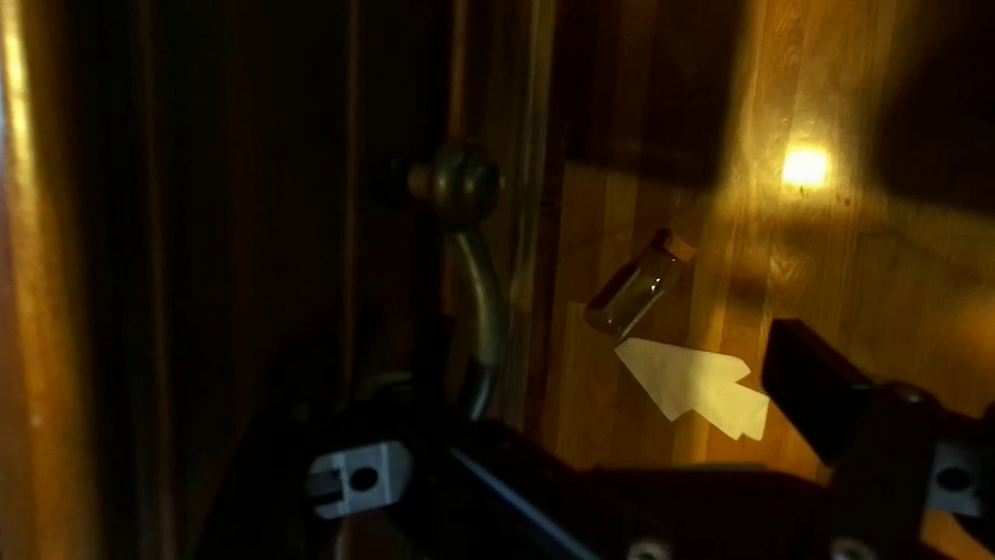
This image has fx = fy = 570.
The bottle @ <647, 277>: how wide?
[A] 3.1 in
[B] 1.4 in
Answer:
[A]
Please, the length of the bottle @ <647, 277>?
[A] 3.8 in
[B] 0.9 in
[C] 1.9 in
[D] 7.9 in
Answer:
[D]
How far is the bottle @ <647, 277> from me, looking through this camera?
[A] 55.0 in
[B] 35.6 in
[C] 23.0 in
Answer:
[B]
